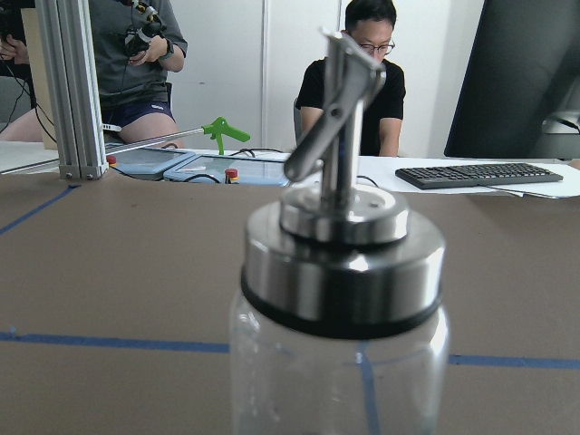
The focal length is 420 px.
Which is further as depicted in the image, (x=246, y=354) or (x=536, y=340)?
(x=536, y=340)

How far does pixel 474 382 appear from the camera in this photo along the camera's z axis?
0.943 ft

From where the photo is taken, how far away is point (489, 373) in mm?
297

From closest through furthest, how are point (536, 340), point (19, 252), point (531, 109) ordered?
point (536, 340) < point (19, 252) < point (531, 109)

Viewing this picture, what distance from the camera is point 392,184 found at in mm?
1069

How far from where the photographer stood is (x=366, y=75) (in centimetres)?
9.3

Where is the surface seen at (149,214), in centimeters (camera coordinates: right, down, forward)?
(-18.8, -0.2, 55.4)

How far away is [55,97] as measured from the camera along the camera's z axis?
61.2 cm

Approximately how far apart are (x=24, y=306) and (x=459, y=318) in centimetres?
36.7

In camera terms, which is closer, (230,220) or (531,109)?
(230,220)

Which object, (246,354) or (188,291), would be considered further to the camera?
(188,291)

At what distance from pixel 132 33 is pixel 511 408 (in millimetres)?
1618

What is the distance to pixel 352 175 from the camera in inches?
4.08

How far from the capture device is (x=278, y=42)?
2375mm

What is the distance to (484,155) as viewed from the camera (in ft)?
2.560

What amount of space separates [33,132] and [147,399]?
152.3cm

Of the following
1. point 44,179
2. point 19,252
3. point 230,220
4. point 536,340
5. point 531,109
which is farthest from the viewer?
point 531,109

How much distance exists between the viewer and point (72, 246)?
45.9 cm

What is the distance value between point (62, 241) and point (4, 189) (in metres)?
0.238

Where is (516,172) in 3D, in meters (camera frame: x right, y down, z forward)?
(0.621, -0.120, 1.156)

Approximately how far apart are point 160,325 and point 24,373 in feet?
0.308

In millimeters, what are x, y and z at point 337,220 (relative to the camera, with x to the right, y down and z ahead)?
(10, 1, 94)

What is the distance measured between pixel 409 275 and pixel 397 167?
1186 millimetres
